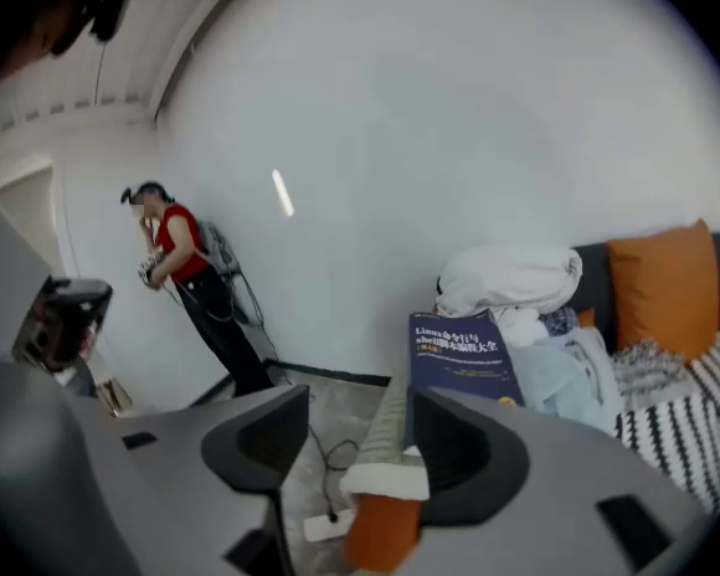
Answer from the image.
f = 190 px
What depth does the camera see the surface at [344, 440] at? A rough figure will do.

About 69 cm.

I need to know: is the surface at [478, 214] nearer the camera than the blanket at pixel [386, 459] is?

No.

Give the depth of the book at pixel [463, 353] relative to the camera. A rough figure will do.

About 26 cm.

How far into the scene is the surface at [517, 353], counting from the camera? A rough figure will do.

About 25 cm.

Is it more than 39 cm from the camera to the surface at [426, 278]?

Yes.

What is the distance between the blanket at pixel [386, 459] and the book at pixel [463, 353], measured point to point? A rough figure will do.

About 18 cm.

